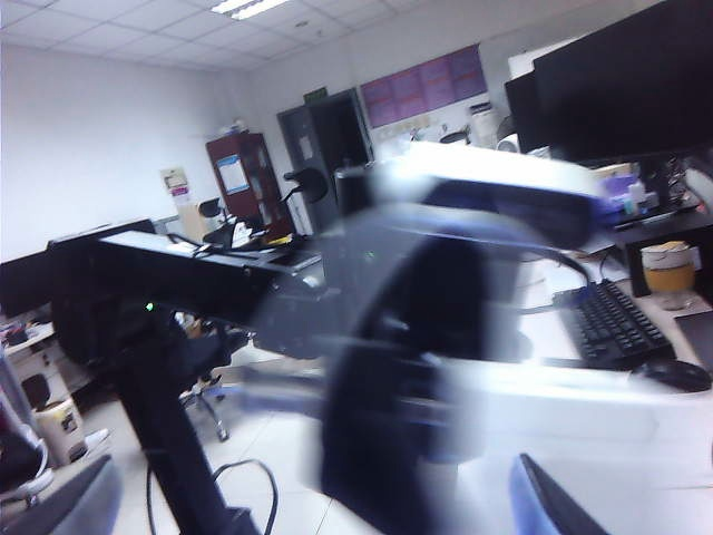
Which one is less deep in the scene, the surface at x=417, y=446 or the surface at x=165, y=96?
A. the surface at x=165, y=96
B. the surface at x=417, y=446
B. the surface at x=417, y=446
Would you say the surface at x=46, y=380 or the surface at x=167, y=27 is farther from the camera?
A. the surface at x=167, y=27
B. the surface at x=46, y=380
A. the surface at x=167, y=27
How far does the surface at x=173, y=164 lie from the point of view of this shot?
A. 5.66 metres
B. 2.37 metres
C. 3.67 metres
A. 5.66 metres
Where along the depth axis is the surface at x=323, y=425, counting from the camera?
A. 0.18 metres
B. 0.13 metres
A. 0.18 metres
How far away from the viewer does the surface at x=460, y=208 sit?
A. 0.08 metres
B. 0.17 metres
B. 0.17 metres
